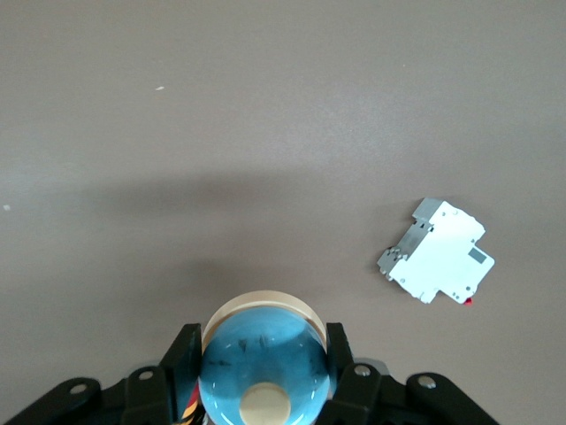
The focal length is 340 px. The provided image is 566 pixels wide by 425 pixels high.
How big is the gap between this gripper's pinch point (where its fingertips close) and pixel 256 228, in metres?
0.14

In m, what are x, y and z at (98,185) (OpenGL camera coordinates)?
(-0.159, 0.024, -0.290)

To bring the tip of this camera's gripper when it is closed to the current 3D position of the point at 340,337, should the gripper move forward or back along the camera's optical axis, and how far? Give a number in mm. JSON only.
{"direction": "back", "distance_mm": 24}

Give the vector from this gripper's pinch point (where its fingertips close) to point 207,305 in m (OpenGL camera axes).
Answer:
(-0.059, -0.022, -0.142)

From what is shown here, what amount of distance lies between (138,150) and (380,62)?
21.5cm

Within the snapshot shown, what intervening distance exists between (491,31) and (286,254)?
0.827ft

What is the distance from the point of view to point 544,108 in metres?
0.29

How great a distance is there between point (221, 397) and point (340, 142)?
21.8cm

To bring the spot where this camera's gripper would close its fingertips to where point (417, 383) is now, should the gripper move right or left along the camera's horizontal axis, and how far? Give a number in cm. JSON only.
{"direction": "right", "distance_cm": 5.2}

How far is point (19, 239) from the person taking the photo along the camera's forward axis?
0.965 ft

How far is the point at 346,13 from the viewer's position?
0.906 ft

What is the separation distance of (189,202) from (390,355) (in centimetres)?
23.0

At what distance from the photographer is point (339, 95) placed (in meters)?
0.28

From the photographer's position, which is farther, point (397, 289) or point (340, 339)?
point (397, 289)

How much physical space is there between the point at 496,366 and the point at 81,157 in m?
0.42

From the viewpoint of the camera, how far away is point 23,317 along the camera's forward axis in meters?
0.30

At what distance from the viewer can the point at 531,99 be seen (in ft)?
0.94

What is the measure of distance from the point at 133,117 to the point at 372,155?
8.02 inches

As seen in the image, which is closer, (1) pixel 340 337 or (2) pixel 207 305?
(1) pixel 340 337

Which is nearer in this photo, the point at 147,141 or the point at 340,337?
the point at 340,337

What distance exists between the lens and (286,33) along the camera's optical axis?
0.28 m

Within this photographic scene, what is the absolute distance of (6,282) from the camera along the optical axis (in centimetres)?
29.9

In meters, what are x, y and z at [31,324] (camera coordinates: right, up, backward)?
(-0.228, -0.099, -0.304)

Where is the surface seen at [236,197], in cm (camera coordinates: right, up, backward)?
(-4.2, 1.4, -29.4)

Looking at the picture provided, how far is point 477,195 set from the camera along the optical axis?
297mm
